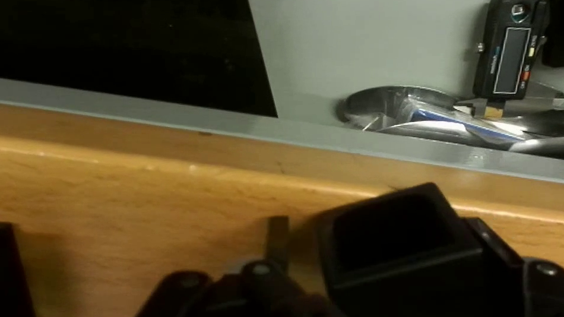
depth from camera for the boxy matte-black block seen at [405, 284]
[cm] The depth is 12.8 cm.
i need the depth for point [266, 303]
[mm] Roughly 105 mm.
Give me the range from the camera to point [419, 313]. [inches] That's 5.2 in.
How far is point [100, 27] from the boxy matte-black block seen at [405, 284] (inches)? Estimated: 8.2 in.
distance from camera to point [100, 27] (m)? Maybe 0.243 m.
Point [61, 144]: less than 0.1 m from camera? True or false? False
